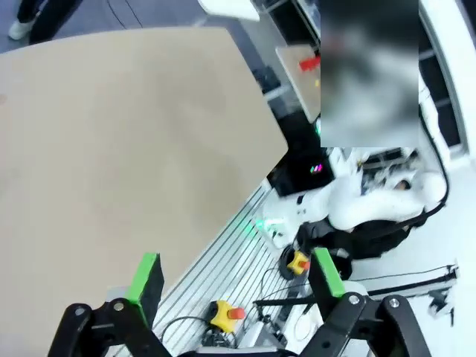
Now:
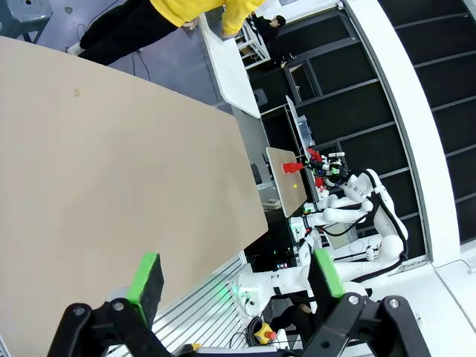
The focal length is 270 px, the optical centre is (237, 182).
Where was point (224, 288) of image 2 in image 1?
[248, 225]
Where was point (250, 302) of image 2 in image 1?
[278, 234]
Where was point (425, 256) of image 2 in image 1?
[461, 144]
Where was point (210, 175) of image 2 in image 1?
[202, 112]
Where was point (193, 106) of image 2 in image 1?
[165, 38]
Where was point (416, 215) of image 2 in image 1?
[448, 103]
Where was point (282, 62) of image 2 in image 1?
out of view
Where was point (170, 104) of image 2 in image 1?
[131, 48]
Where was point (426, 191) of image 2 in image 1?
[456, 77]
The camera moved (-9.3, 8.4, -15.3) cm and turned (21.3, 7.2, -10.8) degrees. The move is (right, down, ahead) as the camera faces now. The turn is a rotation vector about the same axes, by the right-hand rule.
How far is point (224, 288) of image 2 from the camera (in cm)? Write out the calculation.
Match in image 1: (248, 225)
Lens distortion: too large to triangulate
Depth ≈ 103.8 cm
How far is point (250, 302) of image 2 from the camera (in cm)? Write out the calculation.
Match in image 1: (278, 234)
Lens distortion: too large to triangulate
Depth ≈ 110.5 cm
